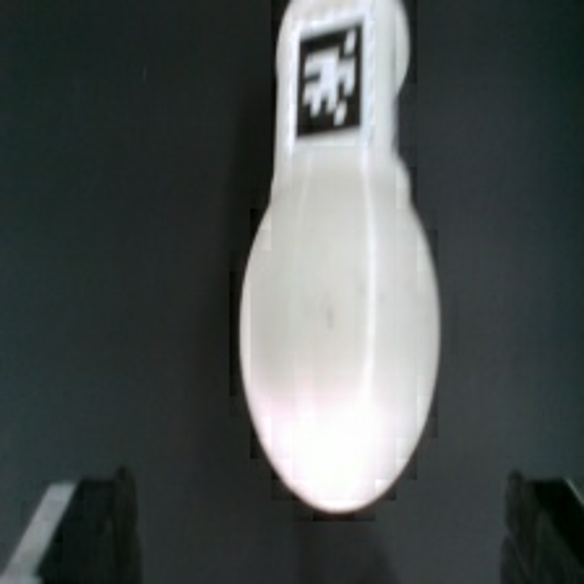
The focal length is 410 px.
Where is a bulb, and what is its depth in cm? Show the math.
Location: (340, 324)
Edges: (251, 256), (428, 256)
Size in pixels = 428 - 251 = 177 px
True size ≈ 4.7 cm
Depth = focal length × true size / size in pixels = 410 × 4.7 / 177 = 10.9 cm
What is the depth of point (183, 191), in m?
0.161
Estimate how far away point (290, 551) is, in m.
0.150
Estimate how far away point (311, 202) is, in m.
0.108
